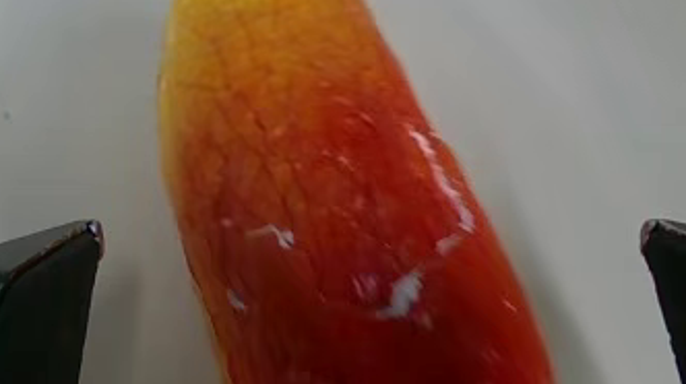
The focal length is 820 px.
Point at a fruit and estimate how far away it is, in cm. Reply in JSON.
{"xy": [381, 349], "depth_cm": 10.2}
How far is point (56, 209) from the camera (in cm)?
15.0
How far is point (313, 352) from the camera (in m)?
0.10
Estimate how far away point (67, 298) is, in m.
0.09
